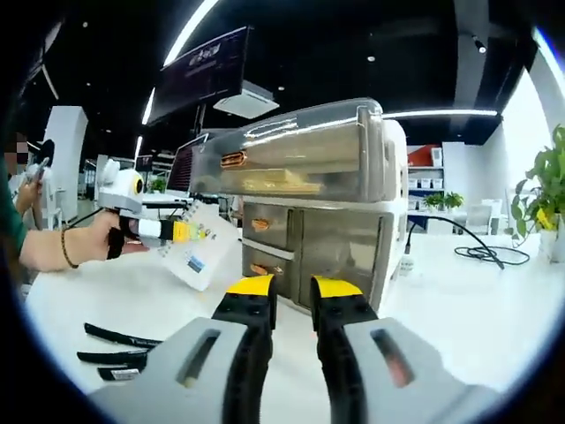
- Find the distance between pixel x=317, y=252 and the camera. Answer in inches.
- About 7.9in.
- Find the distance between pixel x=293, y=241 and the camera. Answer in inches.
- About 8.8in.
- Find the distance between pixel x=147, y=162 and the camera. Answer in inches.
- About 129.1in.
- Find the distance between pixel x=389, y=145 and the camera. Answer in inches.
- About 6.2in.
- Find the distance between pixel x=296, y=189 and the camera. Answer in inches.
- About 4.6in.
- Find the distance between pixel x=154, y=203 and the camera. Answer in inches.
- About 18.6in.
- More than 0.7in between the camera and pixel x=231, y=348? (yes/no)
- Yes.
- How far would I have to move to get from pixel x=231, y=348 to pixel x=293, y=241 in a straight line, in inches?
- About 7.2in.
